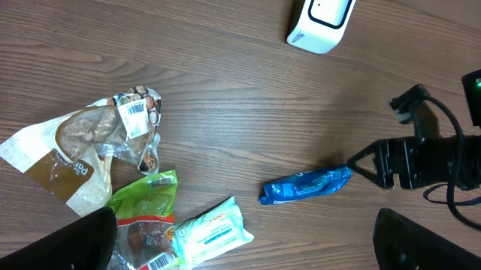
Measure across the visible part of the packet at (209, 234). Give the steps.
Real span ≈ 11.9 cm
Edges: (176, 251), (242, 218)
Apparent span = sqrt((242 - 176)^2 + (251 - 218)^2) = 74 px
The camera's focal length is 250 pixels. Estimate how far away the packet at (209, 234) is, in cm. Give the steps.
Depth = focal length * real span / apparent span = 250 * 11.9 / 74 = 40.2 cm
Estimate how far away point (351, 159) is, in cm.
38.1
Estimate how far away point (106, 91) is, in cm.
39.2
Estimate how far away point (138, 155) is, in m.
0.37
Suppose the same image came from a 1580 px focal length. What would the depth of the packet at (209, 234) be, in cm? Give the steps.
Depth = focal length * real span / apparent span = 1580 * 11.9 / 74 = 254.1 cm
